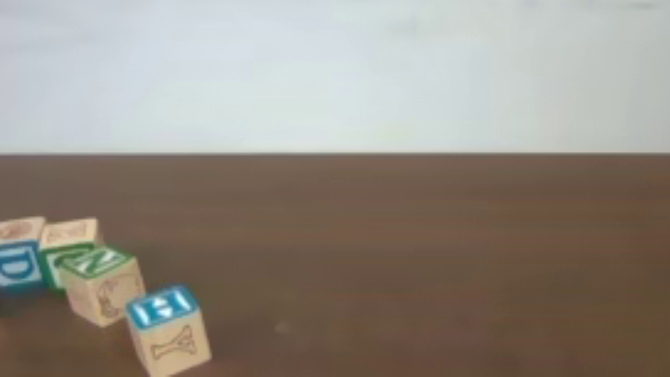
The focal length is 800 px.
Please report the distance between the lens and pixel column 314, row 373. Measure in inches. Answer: Somewhere near 15.7 inches.
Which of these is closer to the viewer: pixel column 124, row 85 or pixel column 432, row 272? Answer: That's pixel column 432, row 272.
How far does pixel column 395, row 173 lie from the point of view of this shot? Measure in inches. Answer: Depth: 24.1 inches.
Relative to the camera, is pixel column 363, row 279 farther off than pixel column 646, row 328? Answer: Yes.
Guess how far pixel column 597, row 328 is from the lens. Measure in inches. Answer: It's about 15.9 inches away.
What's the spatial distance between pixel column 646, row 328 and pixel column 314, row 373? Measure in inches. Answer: Close to 6.8 inches.
